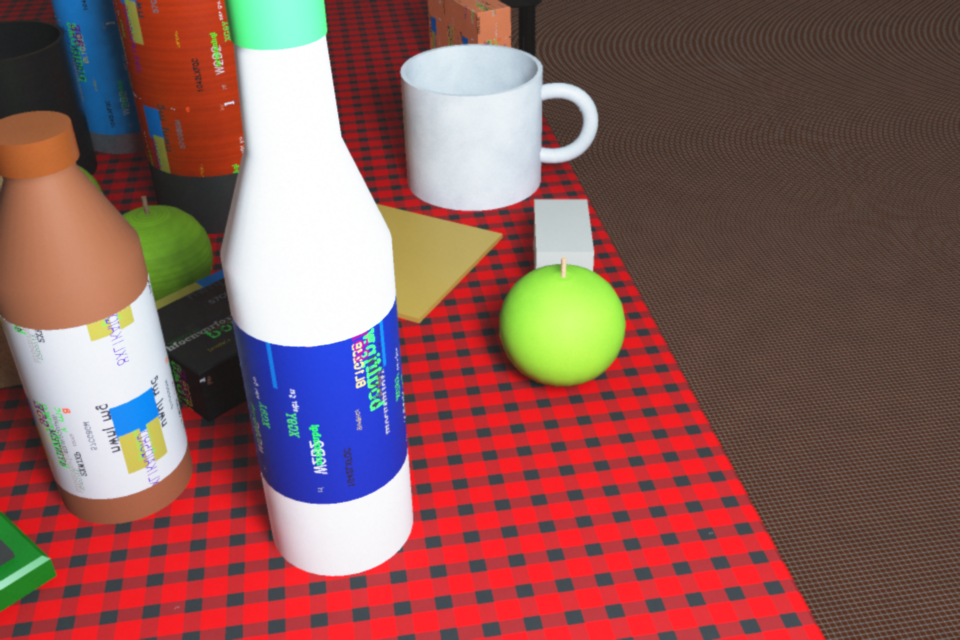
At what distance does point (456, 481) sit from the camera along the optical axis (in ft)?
1.530

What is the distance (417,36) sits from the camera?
94.8cm

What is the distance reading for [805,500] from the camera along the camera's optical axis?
165.0cm

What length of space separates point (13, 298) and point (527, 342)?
0.731ft

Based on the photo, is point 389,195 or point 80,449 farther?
point 389,195

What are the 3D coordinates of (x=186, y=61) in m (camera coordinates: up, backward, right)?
(0.147, -0.592, -0.167)

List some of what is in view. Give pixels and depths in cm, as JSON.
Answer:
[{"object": "mug", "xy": [481, 129], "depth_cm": 64.2}]

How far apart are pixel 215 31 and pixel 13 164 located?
245 mm

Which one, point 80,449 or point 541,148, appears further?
point 541,148

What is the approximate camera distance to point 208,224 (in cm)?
65.2

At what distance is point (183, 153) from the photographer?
625 mm

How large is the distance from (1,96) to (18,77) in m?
0.016

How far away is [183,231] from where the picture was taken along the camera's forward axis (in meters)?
0.561

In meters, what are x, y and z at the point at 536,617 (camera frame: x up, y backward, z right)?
(-0.115, -0.403, 0.022)

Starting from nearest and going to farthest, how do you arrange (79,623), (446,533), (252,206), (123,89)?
(252,206), (79,623), (446,533), (123,89)

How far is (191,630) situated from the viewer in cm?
40.1

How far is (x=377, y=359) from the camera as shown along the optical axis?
375mm

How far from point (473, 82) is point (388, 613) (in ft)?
1.372
